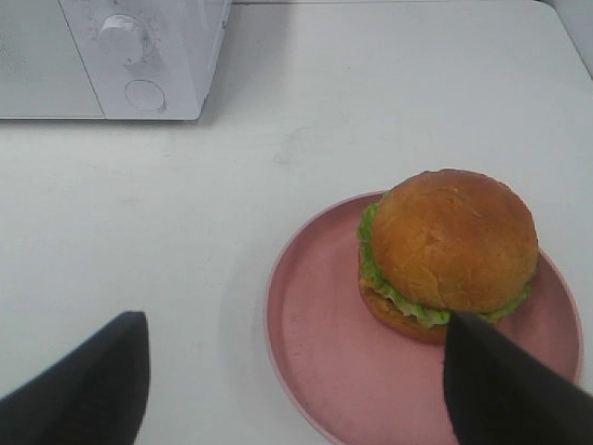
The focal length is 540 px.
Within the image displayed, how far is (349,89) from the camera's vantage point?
57.5cm

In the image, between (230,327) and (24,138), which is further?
(24,138)

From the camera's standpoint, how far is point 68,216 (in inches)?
18.56

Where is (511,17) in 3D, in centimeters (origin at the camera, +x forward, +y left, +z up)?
(65.4, -26.1, 24.9)

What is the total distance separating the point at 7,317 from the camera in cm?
40.9

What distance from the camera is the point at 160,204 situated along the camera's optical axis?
1.566 feet

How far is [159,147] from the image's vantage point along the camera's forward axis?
1.723 ft

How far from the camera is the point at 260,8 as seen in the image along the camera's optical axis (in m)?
0.69

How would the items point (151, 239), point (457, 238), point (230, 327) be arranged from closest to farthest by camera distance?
point (457, 238), point (230, 327), point (151, 239)

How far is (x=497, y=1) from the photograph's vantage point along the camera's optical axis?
678mm

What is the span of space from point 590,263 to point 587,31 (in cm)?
31.3

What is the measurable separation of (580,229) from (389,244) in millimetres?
214

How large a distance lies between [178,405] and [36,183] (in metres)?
0.26

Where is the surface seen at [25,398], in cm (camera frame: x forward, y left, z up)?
(8.2, 4.0, -2.6)

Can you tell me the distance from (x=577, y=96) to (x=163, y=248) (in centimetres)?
44.0

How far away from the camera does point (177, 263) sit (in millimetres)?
436

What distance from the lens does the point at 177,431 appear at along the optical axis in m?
0.35

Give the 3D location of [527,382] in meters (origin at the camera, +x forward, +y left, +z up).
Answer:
(0.089, -0.038, -0.026)

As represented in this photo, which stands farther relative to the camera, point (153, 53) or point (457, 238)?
point (153, 53)

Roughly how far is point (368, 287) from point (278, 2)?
0.47 metres

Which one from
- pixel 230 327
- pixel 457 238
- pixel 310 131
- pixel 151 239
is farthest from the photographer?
pixel 310 131

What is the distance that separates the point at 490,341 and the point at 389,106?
475 mm

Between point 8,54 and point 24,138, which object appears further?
point 24,138
